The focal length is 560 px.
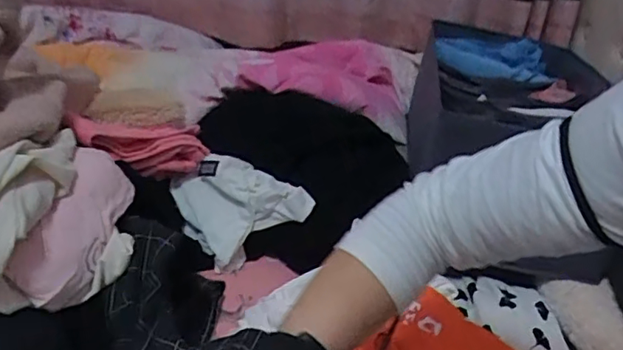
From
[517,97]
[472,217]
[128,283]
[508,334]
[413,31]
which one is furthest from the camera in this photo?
[413,31]

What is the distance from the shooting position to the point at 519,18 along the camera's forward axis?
1325 mm

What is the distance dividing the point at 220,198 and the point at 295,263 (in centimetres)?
14.8

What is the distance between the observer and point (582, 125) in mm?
326

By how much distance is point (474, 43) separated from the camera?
3.314ft

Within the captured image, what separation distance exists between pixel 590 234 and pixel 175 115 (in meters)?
0.692

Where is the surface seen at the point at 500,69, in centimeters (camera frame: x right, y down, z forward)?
(33.1, -18.5, 98.3)

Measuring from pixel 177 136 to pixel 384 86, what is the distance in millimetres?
420

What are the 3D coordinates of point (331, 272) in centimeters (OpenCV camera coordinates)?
(1.5, 7.2, 41.6)

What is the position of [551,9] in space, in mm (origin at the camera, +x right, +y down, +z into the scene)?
(561, -385, 1311)

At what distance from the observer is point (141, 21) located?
1281 mm

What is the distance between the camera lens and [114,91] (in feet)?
3.032

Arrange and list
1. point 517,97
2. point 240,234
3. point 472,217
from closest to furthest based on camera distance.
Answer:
point 472,217 → point 240,234 → point 517,97

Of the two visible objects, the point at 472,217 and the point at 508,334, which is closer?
the point at 472,217

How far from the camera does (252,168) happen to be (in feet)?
2.721

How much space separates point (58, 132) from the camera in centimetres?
65.5

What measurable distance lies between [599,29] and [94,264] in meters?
1.202

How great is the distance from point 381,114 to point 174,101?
357 mm

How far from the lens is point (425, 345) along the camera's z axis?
60.2 cm

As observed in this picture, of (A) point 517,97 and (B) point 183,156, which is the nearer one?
(B) point 183,156

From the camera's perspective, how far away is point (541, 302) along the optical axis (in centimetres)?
70.5

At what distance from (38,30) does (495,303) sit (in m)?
0.925
